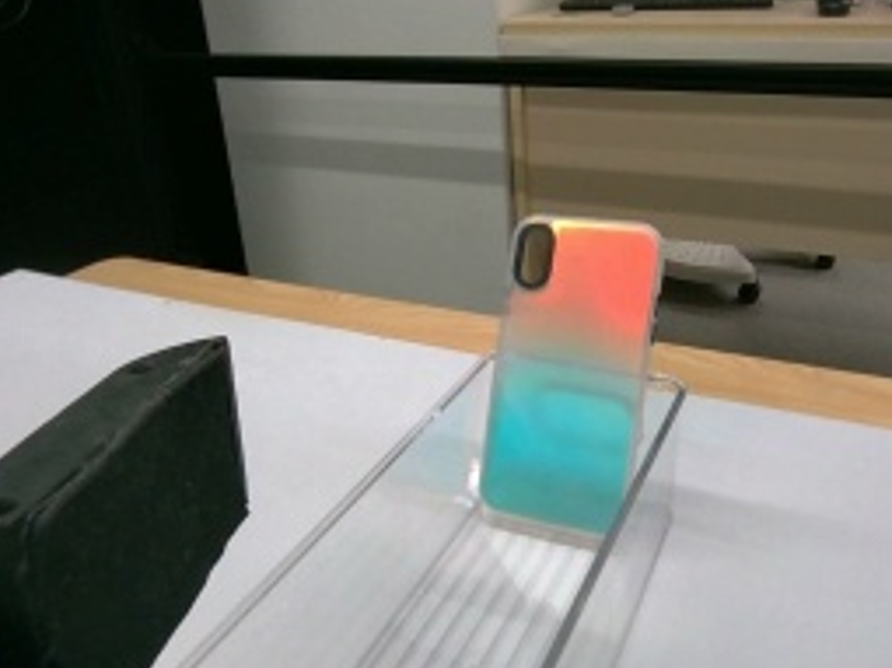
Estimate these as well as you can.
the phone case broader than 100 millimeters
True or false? False.
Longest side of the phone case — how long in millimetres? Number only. 142
